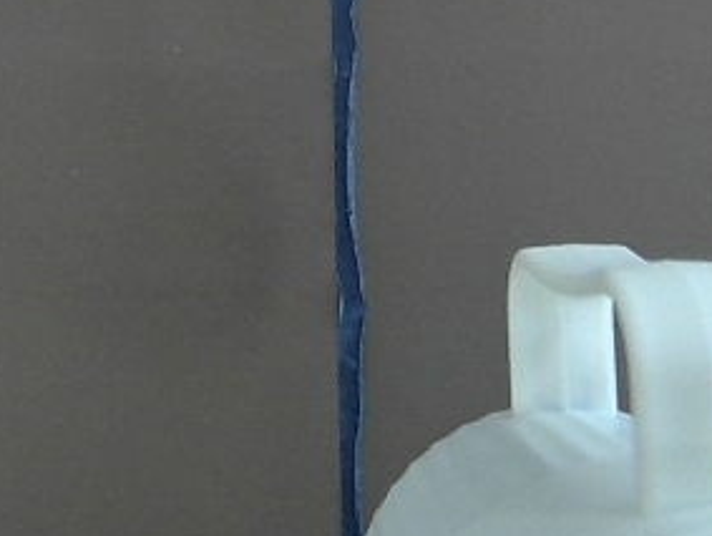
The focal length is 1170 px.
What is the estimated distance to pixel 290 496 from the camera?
15.60 inches

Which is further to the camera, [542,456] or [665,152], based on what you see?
[665,152]

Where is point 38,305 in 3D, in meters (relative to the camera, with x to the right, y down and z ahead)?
(-0.108, 0.013, 0.398)

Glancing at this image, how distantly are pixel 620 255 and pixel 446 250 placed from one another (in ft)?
0.609

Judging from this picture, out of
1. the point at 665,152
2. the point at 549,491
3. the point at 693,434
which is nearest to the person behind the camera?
the point at 693,434

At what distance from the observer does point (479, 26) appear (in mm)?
392

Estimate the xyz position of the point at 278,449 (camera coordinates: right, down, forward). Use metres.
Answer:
(-0.026, 0.060, 0.396)

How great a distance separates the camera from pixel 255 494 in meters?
0.397

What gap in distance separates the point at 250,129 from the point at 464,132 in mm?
72

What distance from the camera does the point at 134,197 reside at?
0.396 meters

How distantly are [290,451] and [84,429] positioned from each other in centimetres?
7.0

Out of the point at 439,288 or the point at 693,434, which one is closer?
the point at 693,434

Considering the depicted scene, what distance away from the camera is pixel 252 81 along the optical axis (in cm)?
39.5

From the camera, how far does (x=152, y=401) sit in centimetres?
39.7

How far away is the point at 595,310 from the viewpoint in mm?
238

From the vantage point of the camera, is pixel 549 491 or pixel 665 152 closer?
pixel 549 491

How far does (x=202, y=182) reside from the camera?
1.298ft

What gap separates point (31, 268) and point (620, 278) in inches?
10.00

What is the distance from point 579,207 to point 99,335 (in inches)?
6.57

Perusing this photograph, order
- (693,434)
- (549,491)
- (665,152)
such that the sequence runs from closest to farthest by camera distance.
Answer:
(693,434) → (549,491) → (665,152)

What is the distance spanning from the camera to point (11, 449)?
0.399 m

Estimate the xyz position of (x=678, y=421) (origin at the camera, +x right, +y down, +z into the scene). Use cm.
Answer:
(5.0, 2.3, 18.7)

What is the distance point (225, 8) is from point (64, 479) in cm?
16.8
